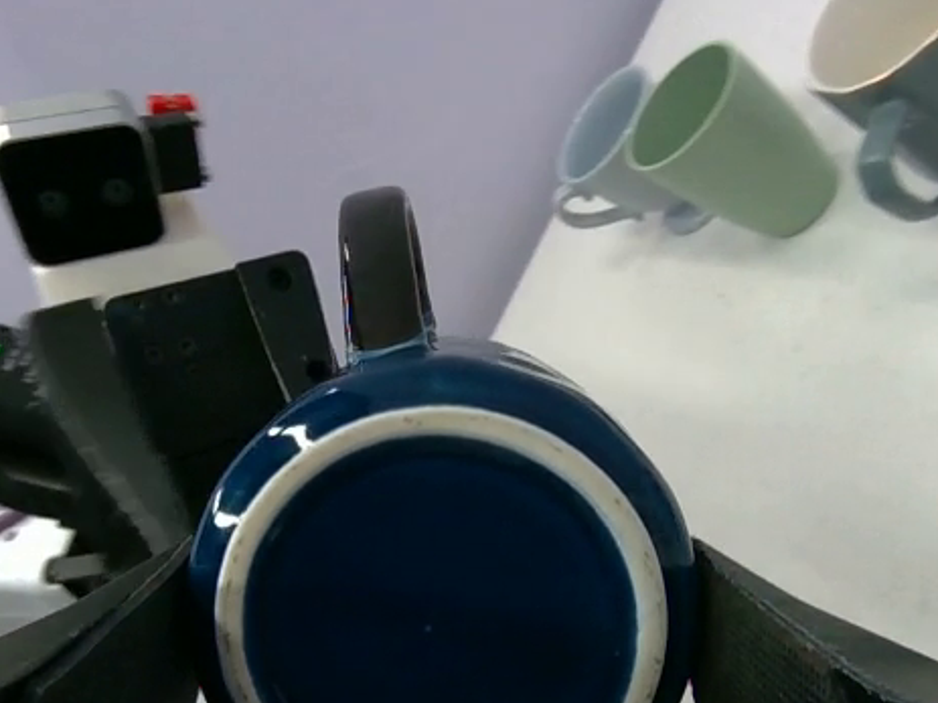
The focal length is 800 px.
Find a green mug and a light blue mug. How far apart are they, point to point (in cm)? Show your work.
Green mug: at (720, 136), depth ≈ 41.3 cm
Light blue mug: at (592, 167), depth ≈ 55.2 cm
Gap across the image ≈ 5.2 cm
Depth gap = 55.2 - 41.3 = 13.9 cm
Straight-line distance = √(gap across the image² + depth gap²) = √(5.2² + 13.9²) = 14.8 cm
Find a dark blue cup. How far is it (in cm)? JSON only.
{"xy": [444, 576], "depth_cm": 11.5}
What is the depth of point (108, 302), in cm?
21.9
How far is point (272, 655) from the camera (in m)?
0.118
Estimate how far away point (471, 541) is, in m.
0.114
